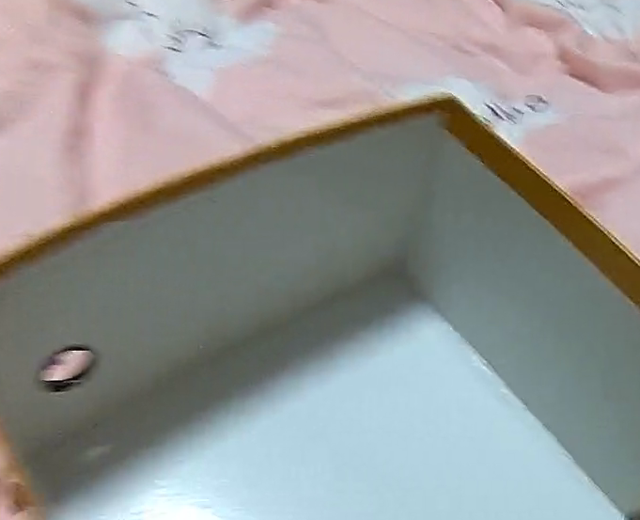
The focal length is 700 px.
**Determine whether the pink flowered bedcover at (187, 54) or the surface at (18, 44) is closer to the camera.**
surface at (18, 44)

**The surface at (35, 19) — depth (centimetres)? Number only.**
44.0

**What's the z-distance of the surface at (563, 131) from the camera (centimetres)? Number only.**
51.9

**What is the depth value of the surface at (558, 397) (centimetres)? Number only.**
31.0

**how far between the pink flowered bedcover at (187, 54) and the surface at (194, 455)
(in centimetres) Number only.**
36.4

